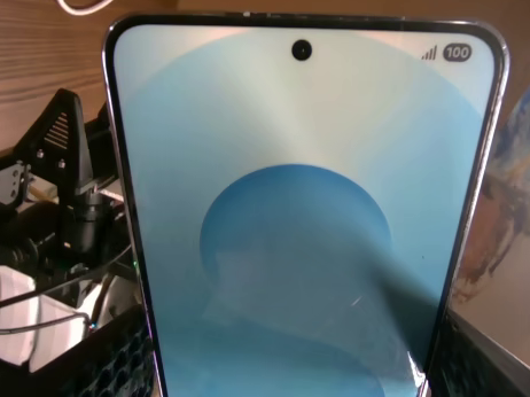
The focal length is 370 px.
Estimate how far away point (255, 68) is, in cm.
6.7
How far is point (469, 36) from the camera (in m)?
0.065
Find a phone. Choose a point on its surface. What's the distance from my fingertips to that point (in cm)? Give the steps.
Where the fingertips would meet: pixel (290, 323), depth ≈ 9.5 cm
Phone: pixel (305, 122), depth ≈ 7.1 cm
Forward = object depth - fingertip depth = 7.1 - 9.5 = -2.4 cm
Right of the fingertips ≈ 0.3 cm
Down from the fingertips ≈ -4.7 cm
Distance = √(forward² + right² + down²) = √((-2.4)² + 0.3² + (-4.7)²) = 5.3 cm
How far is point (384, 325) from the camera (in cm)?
8.9
